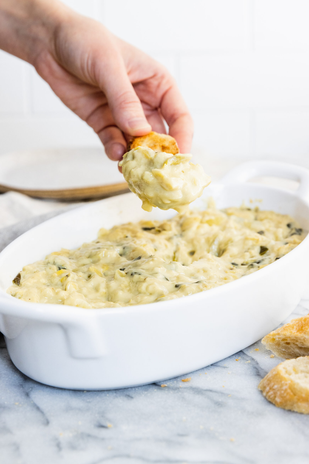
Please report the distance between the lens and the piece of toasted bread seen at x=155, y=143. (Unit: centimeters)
51.8 cm

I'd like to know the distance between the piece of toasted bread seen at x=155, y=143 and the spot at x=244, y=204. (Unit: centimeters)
11.3 cm

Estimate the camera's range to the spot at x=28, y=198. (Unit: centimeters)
67.4 cm

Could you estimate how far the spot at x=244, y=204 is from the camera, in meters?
0.590 m

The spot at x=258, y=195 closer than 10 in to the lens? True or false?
false

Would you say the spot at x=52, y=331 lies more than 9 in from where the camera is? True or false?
true

